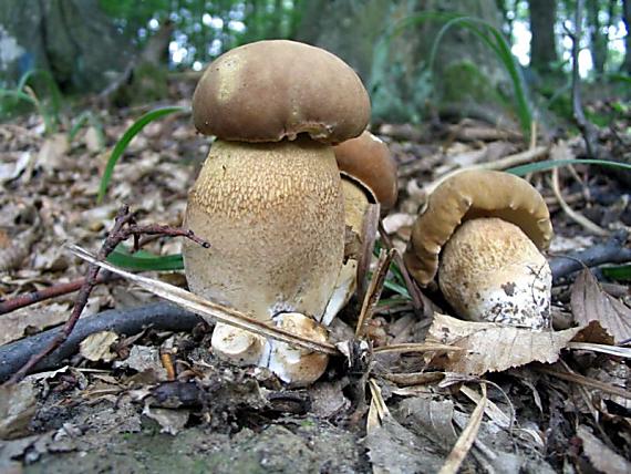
Question: How far does the curved mushroom cap near (279, 95) sit from the thick mushroom stem near (266, 227) in millimetres?
Answer: 66

Question: Let me know the depth of the thick mushroom stem near (266, 227). I need it in millimetres.
Answer: 397

Question: How far away from the viewer does the curved mushroom cap near (279, 95) sit in millimetres?
Answer: 381

Question: Does the gap between the lens and the dead twig near (209, 308) exceed 800 mm?
Answer: No.

Question: depth of the thin branch near (90, 282)
I need it in millimetres.
Answer: 351

Question: For this image, determine the depth of the mushroom near (270, 189). I need it in millimetres.
Answer: 399

Question: Estimate depth: the spot at pixel (343, 364). I need it in millimetres.
Answer: 394

Question: Depth of the spot at pixel (362, 357) from the viewer in millimetres?
Answer: 385

